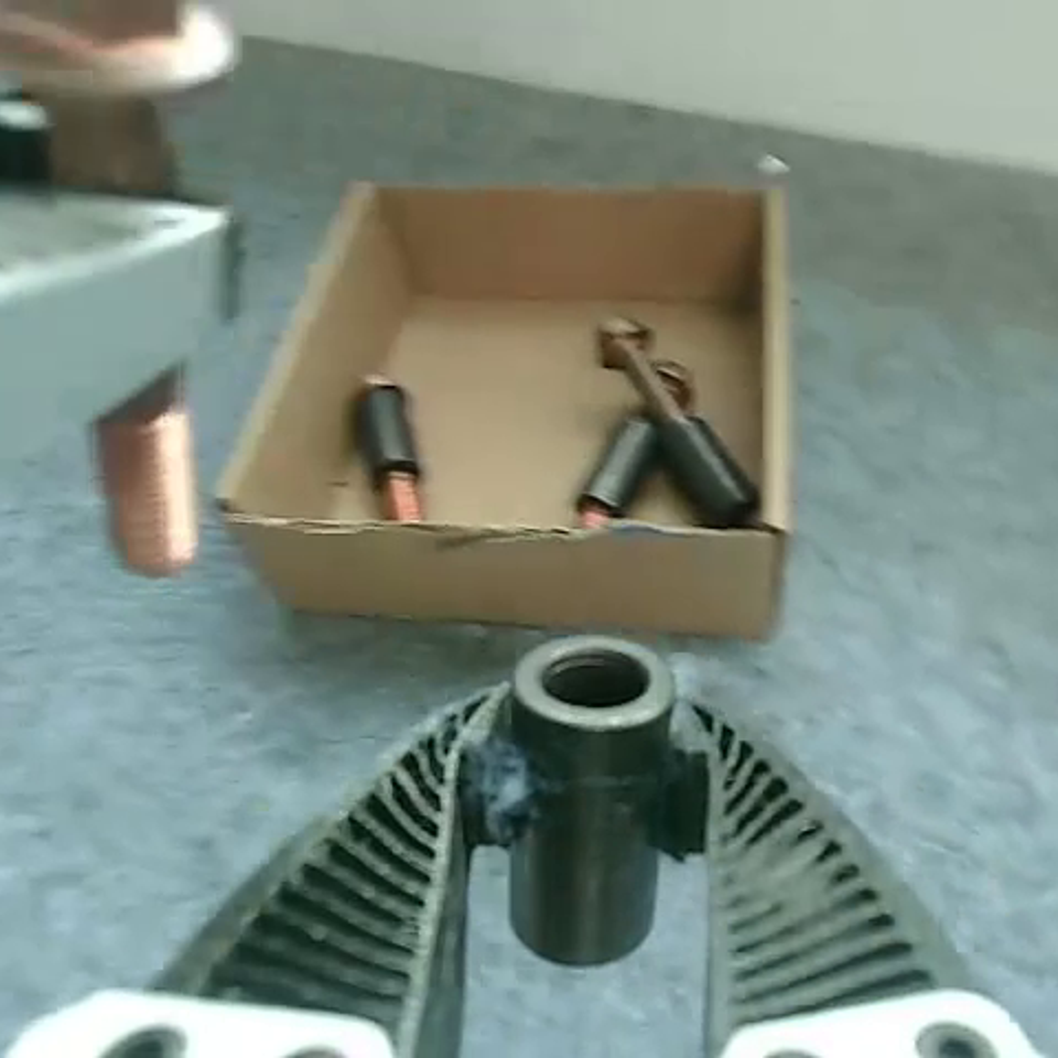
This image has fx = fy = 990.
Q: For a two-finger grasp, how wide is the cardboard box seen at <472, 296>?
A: I'd put it at 0.152 m.
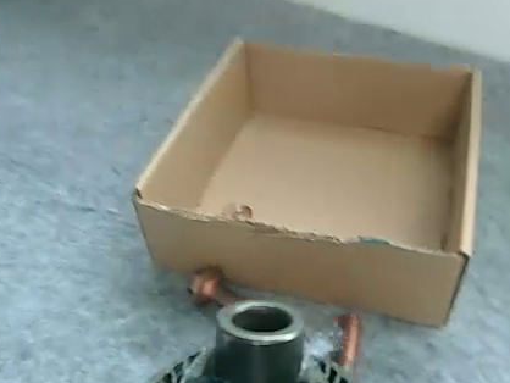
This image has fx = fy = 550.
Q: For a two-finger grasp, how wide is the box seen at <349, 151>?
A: I'd put it at 0.152 m.
